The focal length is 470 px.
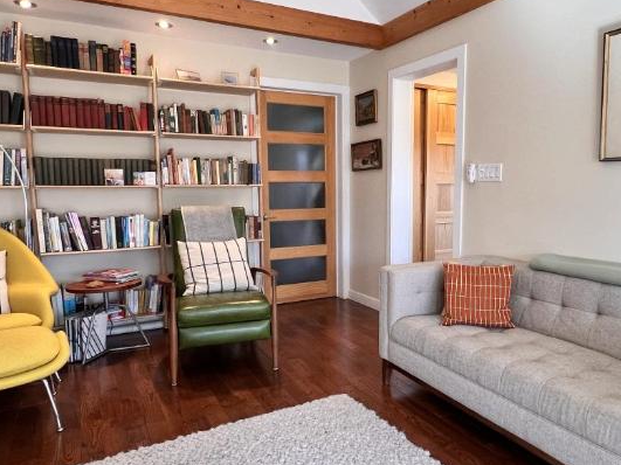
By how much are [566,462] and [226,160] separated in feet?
11.1

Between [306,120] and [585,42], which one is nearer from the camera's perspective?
[585,42]

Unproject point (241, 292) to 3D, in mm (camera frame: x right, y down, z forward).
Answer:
(-437, 406, 3291)

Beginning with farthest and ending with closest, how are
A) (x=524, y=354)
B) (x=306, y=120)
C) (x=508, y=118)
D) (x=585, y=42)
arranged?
(x=306, y=120)
(x=508, y=118)
(x=585, y=42)
(x=524, y=354)

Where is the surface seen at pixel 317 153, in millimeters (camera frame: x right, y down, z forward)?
(109, -800, 4782)

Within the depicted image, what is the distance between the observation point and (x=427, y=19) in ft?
11.5

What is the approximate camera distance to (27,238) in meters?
3.66

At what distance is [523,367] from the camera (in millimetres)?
1876

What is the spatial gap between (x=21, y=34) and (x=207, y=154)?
149cm

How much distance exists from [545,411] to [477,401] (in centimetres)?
36

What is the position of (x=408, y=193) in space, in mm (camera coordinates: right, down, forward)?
(929, -361, 4243)

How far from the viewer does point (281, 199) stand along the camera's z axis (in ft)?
15.3

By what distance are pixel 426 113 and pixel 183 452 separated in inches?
152

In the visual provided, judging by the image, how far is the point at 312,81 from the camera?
15.0ft

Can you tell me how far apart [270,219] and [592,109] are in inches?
117

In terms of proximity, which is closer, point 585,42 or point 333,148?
point 585,42

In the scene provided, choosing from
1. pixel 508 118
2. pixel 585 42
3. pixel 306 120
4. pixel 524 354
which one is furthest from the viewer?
pixel 306 120

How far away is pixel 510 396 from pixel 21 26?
390cm

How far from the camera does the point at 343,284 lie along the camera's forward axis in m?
4.97

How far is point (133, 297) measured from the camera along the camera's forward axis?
3.91 meters

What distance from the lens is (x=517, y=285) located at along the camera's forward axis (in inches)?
101

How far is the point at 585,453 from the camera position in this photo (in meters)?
1.56
